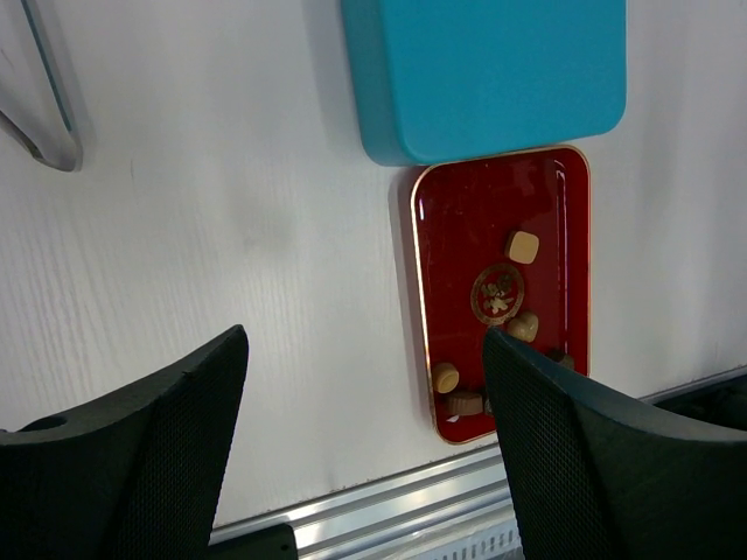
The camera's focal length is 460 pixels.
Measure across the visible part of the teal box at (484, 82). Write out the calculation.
Actual size ≈ 19.2 cm
Endpoints: (353, 82), (625, 82)
Size in pixels = 625 - 353 = 272 px
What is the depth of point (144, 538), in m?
0.080
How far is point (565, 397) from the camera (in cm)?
8.8
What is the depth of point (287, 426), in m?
0.357
